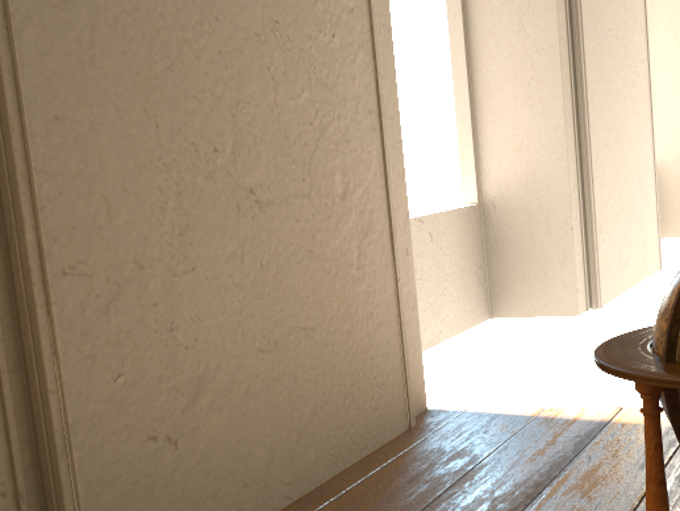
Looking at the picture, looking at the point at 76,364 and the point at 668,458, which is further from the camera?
the point at 668,458

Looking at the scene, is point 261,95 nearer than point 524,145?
Yes

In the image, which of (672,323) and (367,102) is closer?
(672,323)

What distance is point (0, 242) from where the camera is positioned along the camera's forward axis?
429 centimetres

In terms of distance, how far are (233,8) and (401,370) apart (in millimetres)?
2514

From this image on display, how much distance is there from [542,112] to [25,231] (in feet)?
24.5

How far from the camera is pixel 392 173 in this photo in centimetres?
733

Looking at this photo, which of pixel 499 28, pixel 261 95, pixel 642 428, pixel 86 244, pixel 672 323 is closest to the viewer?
pixel 672 323

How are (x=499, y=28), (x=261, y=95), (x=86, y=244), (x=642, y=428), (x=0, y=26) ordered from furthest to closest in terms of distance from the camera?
(x=499, y=28), (x=642, y=428), (x=261, y=95), (x=86, y=244), (x=0, y=26)

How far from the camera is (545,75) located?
1093cm

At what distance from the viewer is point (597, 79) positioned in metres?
11.7

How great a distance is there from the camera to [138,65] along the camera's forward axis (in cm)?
493

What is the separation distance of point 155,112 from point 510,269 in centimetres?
678

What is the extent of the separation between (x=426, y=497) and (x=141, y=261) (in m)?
1.86

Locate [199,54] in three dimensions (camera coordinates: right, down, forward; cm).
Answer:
(-62, -88, 533)

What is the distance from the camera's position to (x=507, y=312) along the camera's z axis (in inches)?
448

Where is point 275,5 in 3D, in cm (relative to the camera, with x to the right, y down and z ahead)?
(-31, -124, 596)

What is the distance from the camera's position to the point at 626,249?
12.5 m

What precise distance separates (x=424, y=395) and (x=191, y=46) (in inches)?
125

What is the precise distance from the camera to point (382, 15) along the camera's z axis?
732cm

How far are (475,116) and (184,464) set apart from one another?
693 cm

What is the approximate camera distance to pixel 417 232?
994cm

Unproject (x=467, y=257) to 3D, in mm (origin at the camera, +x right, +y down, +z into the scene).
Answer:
(1203, 18, 10965)
